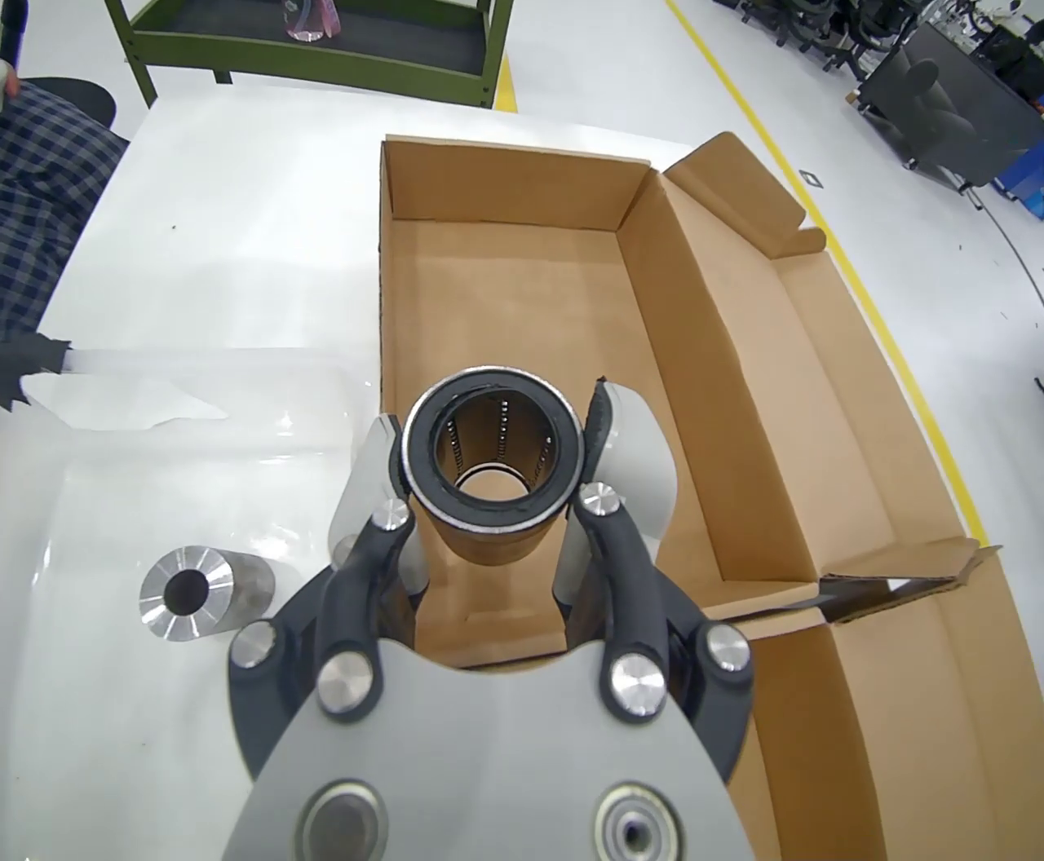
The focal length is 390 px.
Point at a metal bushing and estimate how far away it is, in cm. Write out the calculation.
Pixel: (192, 590)
Endpoints: (207, 547), (207, 635)
Size in pixels = 635 − 547 = 88 px
Real size ≈ 3.5 cm
Depth = focal length × real size / size in pixels = 390 × 3.5 / 88 = 15.5 cm
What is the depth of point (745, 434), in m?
0.225
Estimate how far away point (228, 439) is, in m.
0.229
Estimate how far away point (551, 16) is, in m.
1.762
